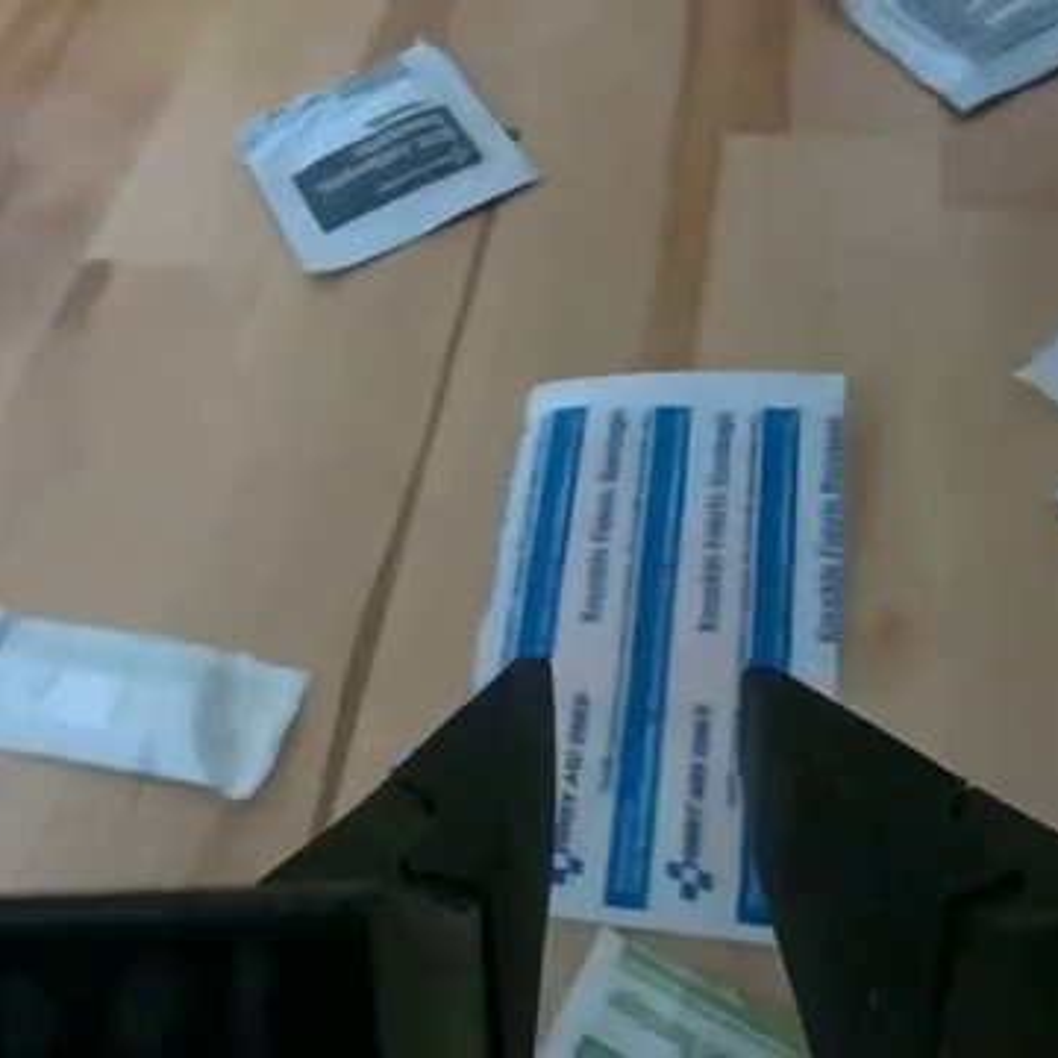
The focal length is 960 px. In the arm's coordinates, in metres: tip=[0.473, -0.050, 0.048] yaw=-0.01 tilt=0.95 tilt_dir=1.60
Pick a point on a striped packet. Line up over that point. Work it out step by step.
Striped packet: at (668, 642)
Spot straight below the gripper: (656, 791)
Error right in the image ≈ 0.003 m
Error up in the image ≈ 0.023 m
Image right, in the arm's axes = (cos(yaw), sin(yaw)) = (cos(-0.01), sin(-0.01)) = (1.000, -0.010)
Image up, in the arm's axes = (-sin(yaw), cos(yaw)) = (0.010, 1.000)
Move = error right × image right + error up × image up = 0.003 × (1.000, -0.010) + 0.023 × (0.010, 1.000) = (0.003, 0.023) m
Goal = tip + move = (0.473, -0.050) + (0.003, 0.023) = (0.476, -0.027) m
Length of the move = √(0.003² + 0.023²) = 0.023 m
Already lined up (within 0.02 m)? 0.023 ≥ 0.02, so no
